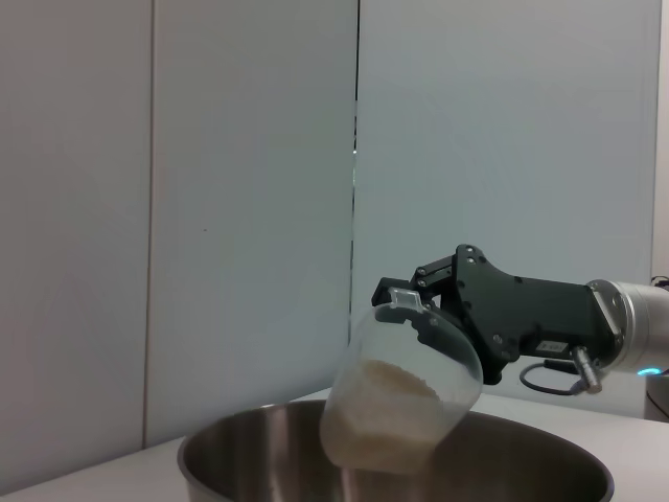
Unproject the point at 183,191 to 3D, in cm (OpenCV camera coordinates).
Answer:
(-14.3, -6.1, 63.2)

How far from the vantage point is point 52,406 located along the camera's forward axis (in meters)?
0.521

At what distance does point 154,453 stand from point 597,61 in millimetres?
650

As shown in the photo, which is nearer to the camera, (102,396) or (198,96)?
(102,396)

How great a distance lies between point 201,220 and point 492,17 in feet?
1.524

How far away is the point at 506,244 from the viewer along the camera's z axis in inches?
32.27

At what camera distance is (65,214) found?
52.1cm

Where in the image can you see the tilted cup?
[402,392]

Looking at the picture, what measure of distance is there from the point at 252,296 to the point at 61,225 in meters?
0.264

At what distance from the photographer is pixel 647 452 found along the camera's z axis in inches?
24.43

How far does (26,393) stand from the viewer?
1.642ft

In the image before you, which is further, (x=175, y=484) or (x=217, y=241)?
(x=217, y=241)

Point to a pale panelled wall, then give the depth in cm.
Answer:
(210, 209), 66.8 cm

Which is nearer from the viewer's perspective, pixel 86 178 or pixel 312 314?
pixel 86 178

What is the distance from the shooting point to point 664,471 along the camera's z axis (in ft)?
1.864

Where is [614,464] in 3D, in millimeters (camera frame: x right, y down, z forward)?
(261, 192, 585)

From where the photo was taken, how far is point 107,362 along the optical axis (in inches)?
22.22

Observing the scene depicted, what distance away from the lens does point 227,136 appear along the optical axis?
26.97 inches

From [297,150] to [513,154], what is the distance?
10.80 inches
